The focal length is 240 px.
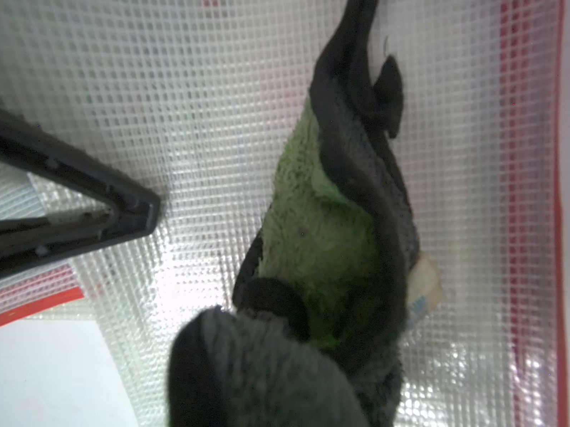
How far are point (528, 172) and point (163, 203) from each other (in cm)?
13.1

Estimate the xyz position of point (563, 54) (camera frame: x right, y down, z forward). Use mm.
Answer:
(87, -46, 73)

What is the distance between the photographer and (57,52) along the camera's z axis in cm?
7.6

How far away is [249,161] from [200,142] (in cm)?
1.9

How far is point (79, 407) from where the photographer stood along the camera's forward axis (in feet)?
0.403

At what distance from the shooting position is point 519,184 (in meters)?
0.080

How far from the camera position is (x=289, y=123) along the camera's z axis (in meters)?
0.085

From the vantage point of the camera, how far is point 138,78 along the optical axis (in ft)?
0.276

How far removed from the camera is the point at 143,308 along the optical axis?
105 mm

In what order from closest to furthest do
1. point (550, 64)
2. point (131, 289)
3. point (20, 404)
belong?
point (550, 64)
point (131, 289)
point (20, 404)

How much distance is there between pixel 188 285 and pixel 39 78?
0.267 feet

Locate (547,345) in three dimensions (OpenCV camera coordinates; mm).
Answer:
(96, 45, 86)

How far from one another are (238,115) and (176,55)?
1.13 inches

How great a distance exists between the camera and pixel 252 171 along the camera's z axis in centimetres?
9.0

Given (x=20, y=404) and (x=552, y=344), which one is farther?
(x=20, y=404)

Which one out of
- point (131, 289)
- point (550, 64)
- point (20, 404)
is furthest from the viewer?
point (20, 404)

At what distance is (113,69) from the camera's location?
0.082m

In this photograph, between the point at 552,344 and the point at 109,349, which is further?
the point at 109,349

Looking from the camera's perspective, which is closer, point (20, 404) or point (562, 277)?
point (562, 277)

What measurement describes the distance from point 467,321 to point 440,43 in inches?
3.61

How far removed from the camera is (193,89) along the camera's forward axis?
86 mm

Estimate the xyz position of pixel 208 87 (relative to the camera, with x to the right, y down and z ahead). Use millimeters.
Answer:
(-27, -42, 86)

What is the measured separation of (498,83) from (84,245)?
14.4cm
